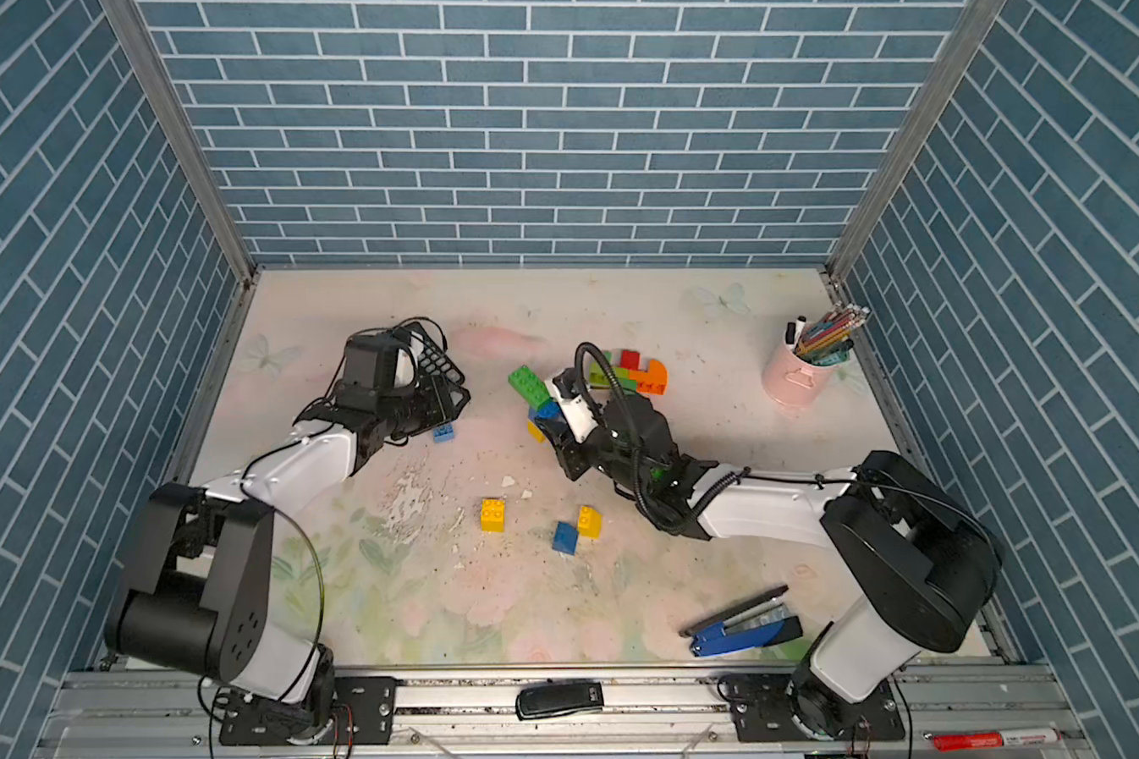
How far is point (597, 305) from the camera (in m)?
1.184
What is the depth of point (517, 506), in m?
0.924
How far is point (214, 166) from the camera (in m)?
1.080
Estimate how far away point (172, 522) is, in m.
0.456
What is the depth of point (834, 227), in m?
1.207
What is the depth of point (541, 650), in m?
0.803
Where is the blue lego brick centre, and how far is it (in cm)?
(566, 537), 87.3 cm
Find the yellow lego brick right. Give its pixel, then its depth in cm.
(590, 525), 89.1 cm
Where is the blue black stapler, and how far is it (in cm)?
(743, 628), 79.6 cm
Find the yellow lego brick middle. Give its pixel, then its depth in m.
(492, 518), 0.876 m
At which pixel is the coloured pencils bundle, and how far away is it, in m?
(826, 342), 0.968 m
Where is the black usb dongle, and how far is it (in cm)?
(569, 695), 73.3 cm
